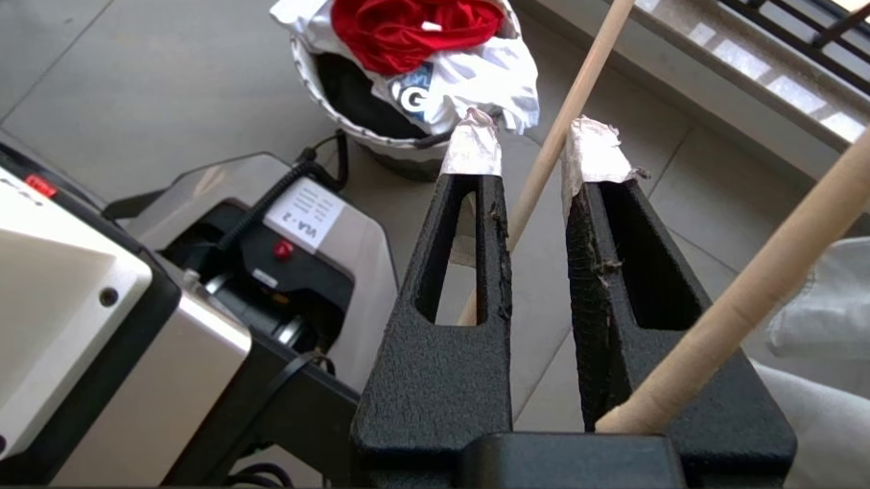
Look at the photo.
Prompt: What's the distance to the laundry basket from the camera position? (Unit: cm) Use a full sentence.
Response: In this image, the depth of the laundry basket is roughly 103.9cm.

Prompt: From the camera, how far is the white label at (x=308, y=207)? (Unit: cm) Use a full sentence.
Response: From where the picture was taken, the white label at (x=308, y=207) is about 102.8cm away.

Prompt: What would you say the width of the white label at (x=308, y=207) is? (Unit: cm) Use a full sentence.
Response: The physical width of the white label at (x=308, y=207) comes out to 9.9cm.

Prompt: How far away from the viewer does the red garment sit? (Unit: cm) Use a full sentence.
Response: Looking through the camera, the red garment is about 94.0cm away.

